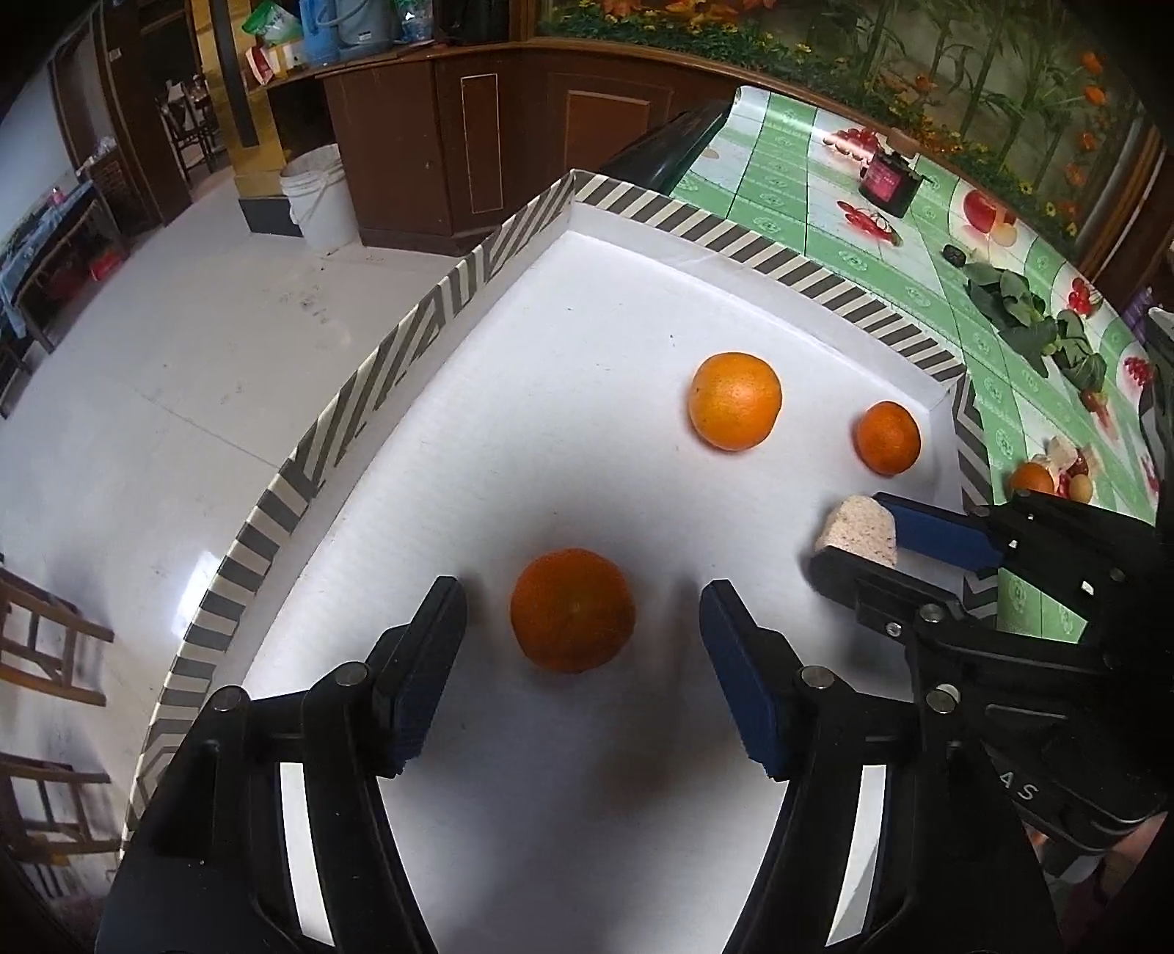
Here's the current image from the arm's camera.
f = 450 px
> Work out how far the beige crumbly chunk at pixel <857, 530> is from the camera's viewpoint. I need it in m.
0.133
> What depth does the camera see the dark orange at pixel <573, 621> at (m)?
0.103
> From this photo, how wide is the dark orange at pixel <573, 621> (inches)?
1.2
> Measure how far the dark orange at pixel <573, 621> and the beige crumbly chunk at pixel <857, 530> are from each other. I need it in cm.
10.2
